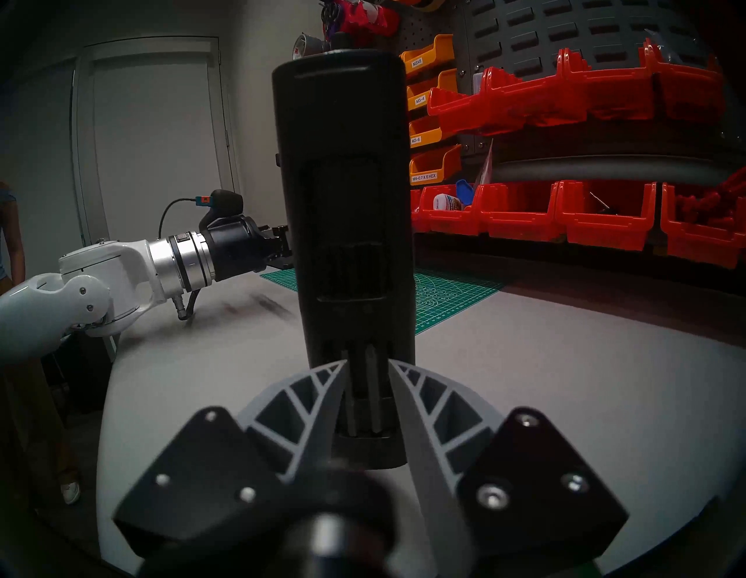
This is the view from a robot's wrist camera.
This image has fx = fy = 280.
Width of the screwdriver located at x=348, y=200 please. [meters] Tell me briefly. I'd put it at 0.050 meters.
